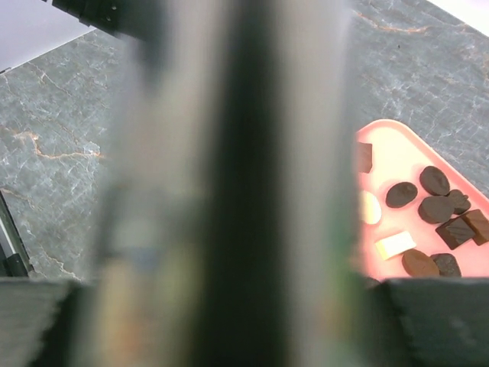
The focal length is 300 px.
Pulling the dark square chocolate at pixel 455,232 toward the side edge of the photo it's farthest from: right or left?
Left.

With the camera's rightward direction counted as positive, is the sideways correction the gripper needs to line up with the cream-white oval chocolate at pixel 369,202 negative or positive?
Positive.

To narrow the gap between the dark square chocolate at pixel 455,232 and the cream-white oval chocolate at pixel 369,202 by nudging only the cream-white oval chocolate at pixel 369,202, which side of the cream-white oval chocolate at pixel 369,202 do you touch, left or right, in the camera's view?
Left.

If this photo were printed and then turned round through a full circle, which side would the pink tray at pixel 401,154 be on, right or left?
Right.

